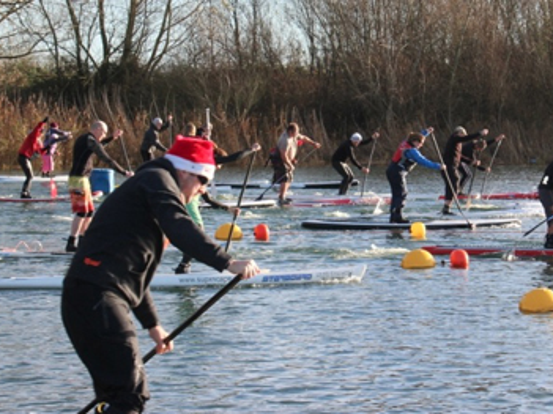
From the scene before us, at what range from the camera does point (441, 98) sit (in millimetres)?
51711

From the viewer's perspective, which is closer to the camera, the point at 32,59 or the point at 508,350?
the point at 508,350

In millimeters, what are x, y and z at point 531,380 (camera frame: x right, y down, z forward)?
(1849, 1257, 9429)

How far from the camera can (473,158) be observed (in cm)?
2637

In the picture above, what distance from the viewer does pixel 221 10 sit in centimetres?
5533

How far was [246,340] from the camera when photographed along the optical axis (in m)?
11.2

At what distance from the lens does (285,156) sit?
26397 mm

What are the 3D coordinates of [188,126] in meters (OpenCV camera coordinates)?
(-1.34, -1.22, 20.07)

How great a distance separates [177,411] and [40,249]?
350 inches

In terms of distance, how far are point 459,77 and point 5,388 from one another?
143 feet

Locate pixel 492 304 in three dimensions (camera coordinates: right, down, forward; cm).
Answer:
(217, 99, 1314)

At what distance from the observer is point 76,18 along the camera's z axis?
56072 millimetres

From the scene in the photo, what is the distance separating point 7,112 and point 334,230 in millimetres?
22014

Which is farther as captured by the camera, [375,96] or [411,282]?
[375,96]

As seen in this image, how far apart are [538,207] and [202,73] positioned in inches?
1220

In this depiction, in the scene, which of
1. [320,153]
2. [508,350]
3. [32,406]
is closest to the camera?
[32,406]

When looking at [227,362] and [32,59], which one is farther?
[32,59]

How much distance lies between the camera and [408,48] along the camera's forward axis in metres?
51.8

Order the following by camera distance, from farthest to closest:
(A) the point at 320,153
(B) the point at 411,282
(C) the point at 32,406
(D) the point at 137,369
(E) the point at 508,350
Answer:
(A) the point at 320,153 → (B) the point at 411,282 → (E) the point at 508,350 → (C) the point at 32,406 → (D) the point at 137,369

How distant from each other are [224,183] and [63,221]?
534 inches

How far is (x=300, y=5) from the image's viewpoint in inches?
2176

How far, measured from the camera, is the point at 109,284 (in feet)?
20.4

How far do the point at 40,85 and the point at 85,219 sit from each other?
133 ft
